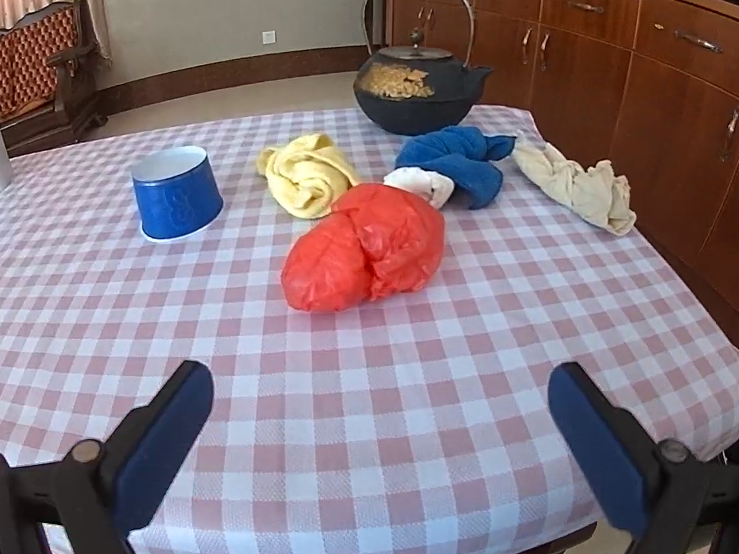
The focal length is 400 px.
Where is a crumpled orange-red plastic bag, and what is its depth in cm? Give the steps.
Pixel: (366, 252)
Edge pixels: (284, 265), (444, 222)
Size in the image = √((444 − 284)² + (265 − 222)²) = 166 px
Physical size ≈ 9.9 cm
Depth = focal length × physical size ÷ size in the image = 400 × 9.9 ÷ 166 = 23.9 cm
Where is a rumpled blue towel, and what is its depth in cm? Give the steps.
Pixel: (455, 163)
Edge pixels: (403, 145), (503, 176)
Size in the image = √((503 − 403)² + (176 − 145)²) = 105 px
Physical size ≈ 9.3 cm
Depth = focal length × physical size ÷ size in the image = 400 × 9.3 ÷ 105 = 35.4 cm
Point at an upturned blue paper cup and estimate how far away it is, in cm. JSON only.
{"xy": [177, 196], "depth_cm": 29.2}
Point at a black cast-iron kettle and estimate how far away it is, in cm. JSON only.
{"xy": [415, 90], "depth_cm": 40.6}
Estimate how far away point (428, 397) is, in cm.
19.4
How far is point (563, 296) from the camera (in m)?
0.25
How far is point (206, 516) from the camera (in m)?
0.14
